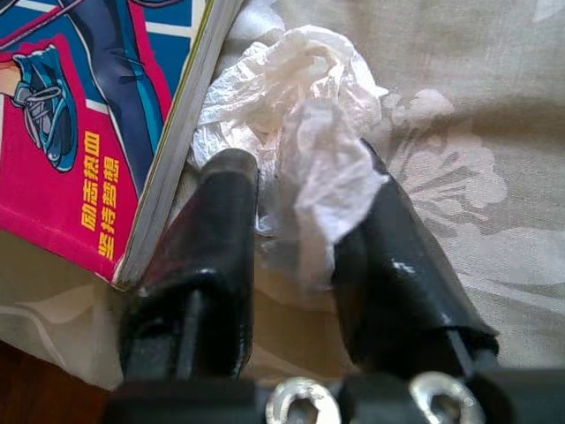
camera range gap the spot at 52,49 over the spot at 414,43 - 20 millimetres
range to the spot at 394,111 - 97 millimetres
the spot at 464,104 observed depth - 93 millimetres
